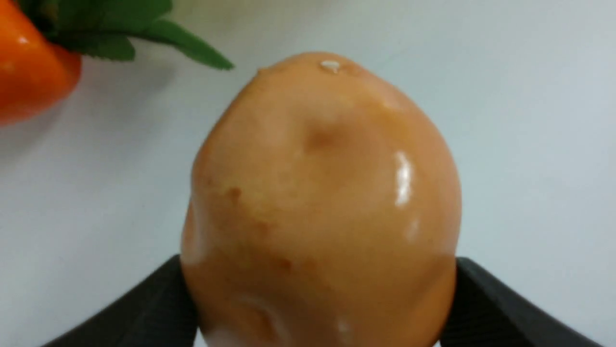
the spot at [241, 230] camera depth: 85 millimeters
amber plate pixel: no amber plate in view
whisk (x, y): not in this picture
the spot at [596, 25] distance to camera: 165 millimeters
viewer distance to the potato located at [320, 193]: 87 millimeters
